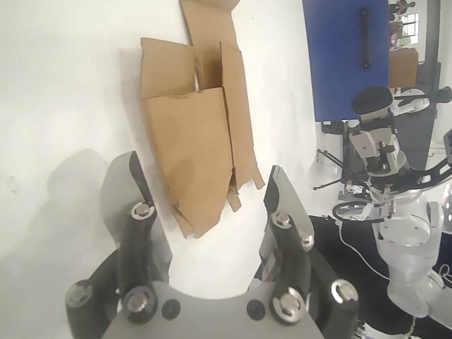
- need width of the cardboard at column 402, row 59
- around 65 mm
